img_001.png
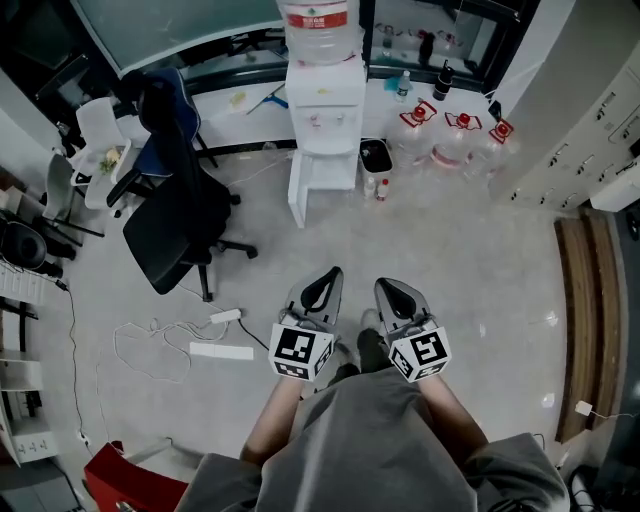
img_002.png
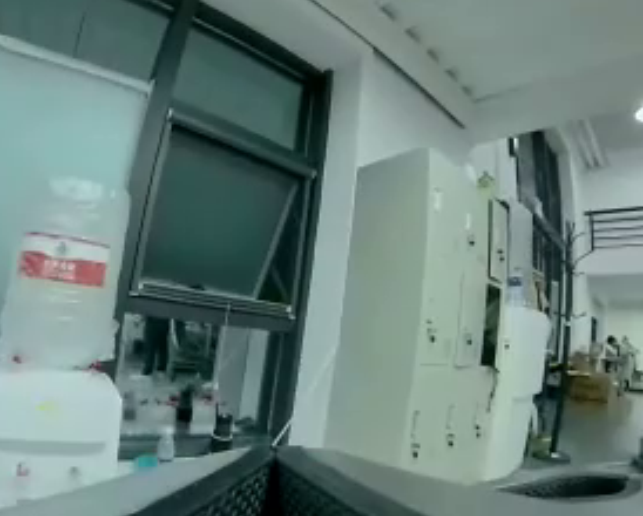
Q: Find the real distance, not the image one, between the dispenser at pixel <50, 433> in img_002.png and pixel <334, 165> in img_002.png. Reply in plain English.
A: A straight line from the dispenser at pixel <50, 433> in img_002.png to pixel <334, 165> in img_002.png would be 1.72 m long.
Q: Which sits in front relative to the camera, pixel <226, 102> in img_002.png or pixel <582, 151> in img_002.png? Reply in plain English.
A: Of the two, pixel <226, 102> in img_002.png and pixel <582, 151> in img_002.png, the one nearest the camera is pixel <226, 102> in img_002.png.
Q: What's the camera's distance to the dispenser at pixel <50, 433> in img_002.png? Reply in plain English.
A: The distance between the camera and the dispenser at pixel <50, 433> in img_002.png comes out to 0.55 m.
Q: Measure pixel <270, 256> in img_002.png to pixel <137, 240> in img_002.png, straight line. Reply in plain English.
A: Pixel <270, 256> in img_002.png and pixel <137, 240> in img_002.png are 0.82 m apart.
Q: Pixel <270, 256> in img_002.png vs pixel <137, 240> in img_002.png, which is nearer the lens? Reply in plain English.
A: For pixel <270, 256> in img_002.png versus pixel <137, 240> in img_002.png, closer to the camera is pixel <137, 240> in img_002.png.
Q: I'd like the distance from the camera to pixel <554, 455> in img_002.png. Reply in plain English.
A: The camera sees pixel <554, 455> in img_002.png at a depth of 2.18 m.
